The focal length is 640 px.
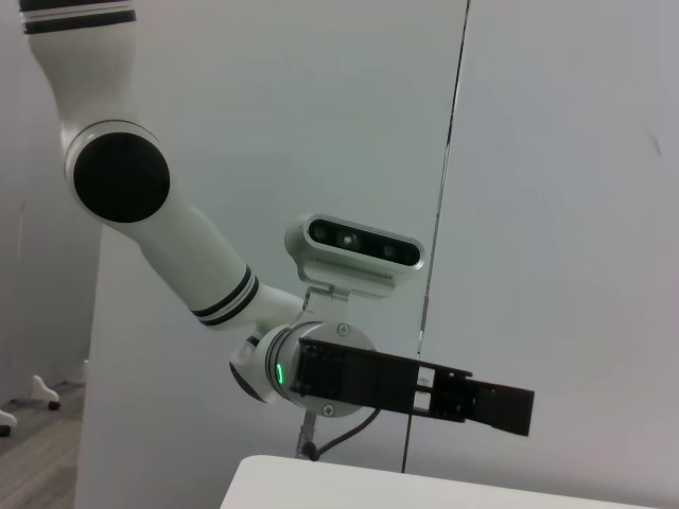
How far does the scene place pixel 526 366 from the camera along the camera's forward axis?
2.509 ft

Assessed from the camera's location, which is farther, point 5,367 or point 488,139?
point 5,367

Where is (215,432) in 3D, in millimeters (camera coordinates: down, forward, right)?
(213, 781, -158)

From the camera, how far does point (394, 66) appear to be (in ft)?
2.410

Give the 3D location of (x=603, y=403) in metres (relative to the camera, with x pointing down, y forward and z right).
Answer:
(0.174, 0.766, 0.303)

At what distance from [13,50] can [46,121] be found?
32.6 cm

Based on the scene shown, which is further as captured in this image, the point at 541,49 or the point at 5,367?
the point at 5,367

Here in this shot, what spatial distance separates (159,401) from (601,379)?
20.71 inches

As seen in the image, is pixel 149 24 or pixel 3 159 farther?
pixel 3 159

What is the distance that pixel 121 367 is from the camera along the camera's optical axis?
0.778m

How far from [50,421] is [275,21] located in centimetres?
262.7

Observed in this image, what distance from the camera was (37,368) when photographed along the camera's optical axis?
3106mm

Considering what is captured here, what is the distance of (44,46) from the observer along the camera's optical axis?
1.305 feet

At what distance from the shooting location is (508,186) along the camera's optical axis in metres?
0.743

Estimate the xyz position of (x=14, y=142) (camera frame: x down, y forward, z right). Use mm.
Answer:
(-458, 2612, -1337)

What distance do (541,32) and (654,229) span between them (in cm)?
25.8

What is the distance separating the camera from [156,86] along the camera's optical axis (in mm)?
749

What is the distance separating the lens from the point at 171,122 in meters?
0.753

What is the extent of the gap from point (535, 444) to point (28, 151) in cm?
254.8

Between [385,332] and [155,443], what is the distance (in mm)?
311

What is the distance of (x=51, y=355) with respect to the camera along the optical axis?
317.3 centimetres
